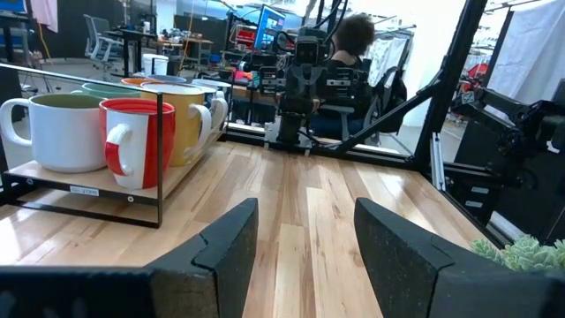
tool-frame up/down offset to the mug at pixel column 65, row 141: 4.4 cm down.
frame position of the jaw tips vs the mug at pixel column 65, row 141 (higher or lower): Lower.
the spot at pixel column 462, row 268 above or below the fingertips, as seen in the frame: Below.
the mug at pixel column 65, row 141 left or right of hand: Left.
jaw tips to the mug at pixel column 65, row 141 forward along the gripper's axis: 24.8 cm.
